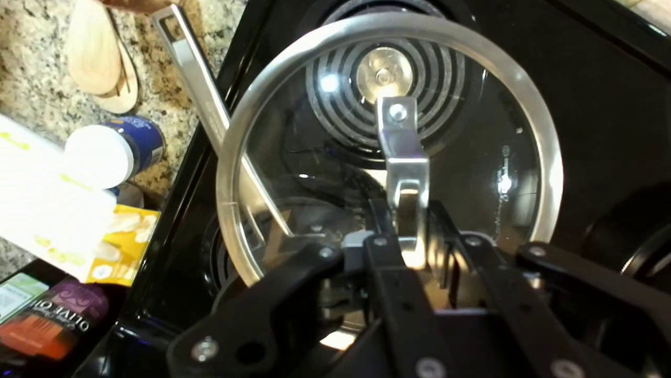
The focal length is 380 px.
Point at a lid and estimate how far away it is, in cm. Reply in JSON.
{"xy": [98, 154], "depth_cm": 39.0}
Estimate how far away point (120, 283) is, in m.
0.498
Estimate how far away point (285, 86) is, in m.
0.192
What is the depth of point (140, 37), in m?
0.428
